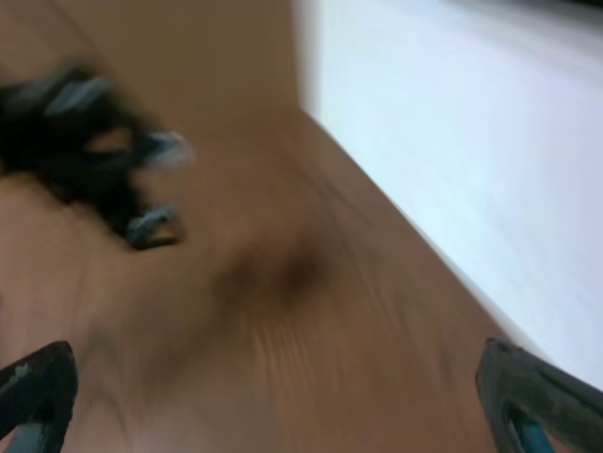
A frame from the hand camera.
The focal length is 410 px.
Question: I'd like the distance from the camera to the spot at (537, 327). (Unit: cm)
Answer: 54.8

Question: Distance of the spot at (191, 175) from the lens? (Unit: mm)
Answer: 915

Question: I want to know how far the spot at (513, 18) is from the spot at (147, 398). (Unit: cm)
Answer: 63.2

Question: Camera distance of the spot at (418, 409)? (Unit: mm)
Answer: 510

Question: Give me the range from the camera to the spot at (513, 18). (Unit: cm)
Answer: 43.3

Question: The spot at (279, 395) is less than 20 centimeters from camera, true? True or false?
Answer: false

